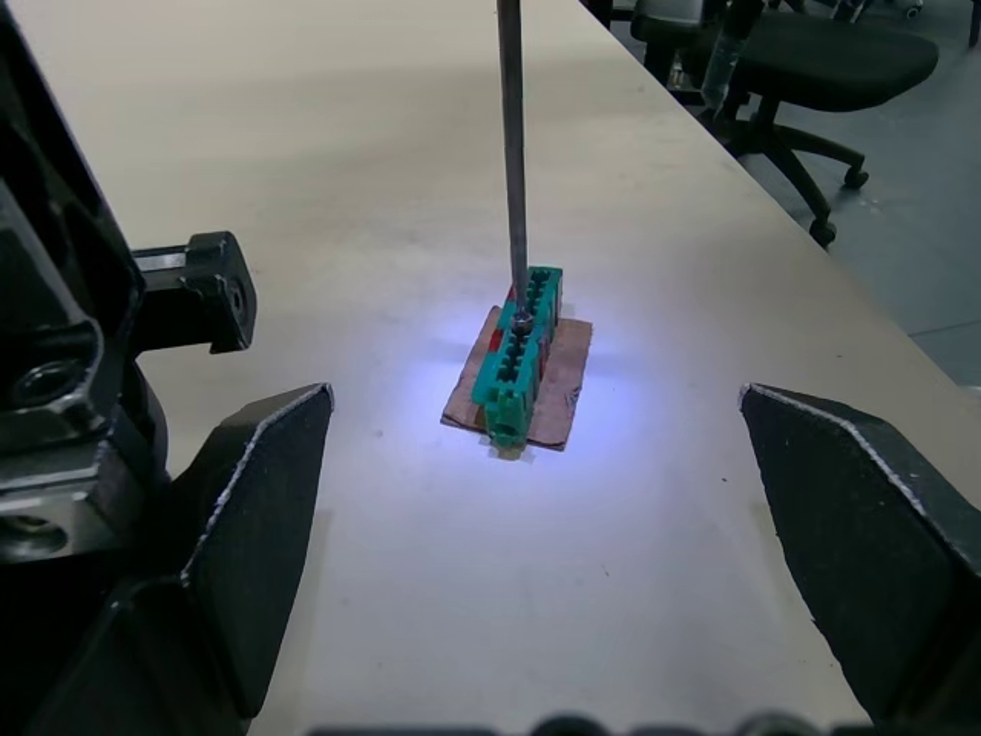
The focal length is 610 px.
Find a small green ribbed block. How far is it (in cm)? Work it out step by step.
Position in the image: (509, 379)
Edge pixels: (489, 347), (544, 361)
Apparent size = √((544 - 489)² + (361 - 347)²) = 57 px
True size ≈ 1.2 cm
Depth = focal length · true size / apparent size = 610 · 1.2 / 57 = 12.8 cm
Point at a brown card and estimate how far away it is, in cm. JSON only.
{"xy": [554, 414], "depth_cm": 12.9}
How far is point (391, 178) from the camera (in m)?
0.206
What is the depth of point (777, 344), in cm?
14.4
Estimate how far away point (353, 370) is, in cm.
14.1
